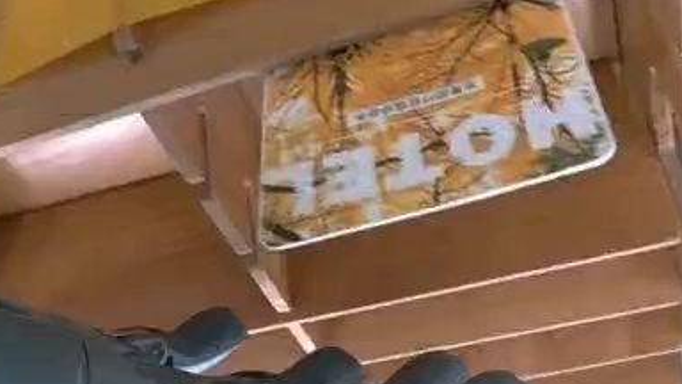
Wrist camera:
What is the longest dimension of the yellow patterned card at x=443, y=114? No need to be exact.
The estimate for the length of the yellow patterned card at x=443, y=114 is 2 inches.
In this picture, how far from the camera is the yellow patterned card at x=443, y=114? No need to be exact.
The yellow patterned card at x=443, y=114 appears at a camera distance of 5 inches.
